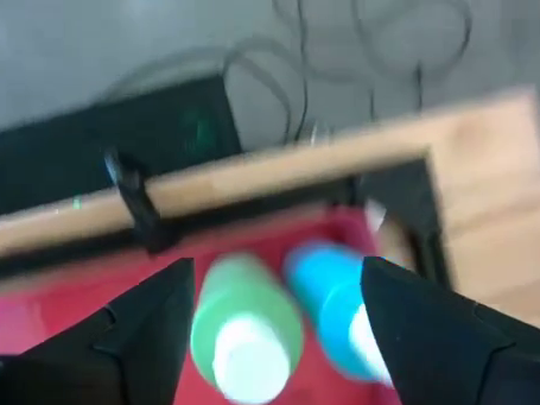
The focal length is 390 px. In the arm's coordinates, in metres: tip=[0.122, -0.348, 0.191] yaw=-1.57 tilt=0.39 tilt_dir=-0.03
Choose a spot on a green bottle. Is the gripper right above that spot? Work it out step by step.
Green bottle: at (246, 336)
Spot straight below the gripper: (261, 242)
Error right in the image ~ -0.012 m
Error up in the image ~ -0.027 m
Image right, in the arm's axes = (cos(yaw), sin(yaw)) = (cos(-1.57), sin(-1.57)) = (0.001, -1.000)
Image up, in the arm's axes = (-sin(yaw), cos(yaw)) = (1.000, 0.001)
Move = error right * image right + error up * image up = -0.012 * (0.001, -1.000) + (-0.027) * (1.000, 0.001) = (-0.027, 0.012) m
Target = tip + move = (0.122, -0.348) + (-0.027, 0.012) = (0.095, -0.336) m
Length of the move = sqrt((-0.027)**2 + 0.012**2) = 0.030 m
Lined up (within 0.02 m)? 0.030 >= 0.02, so no
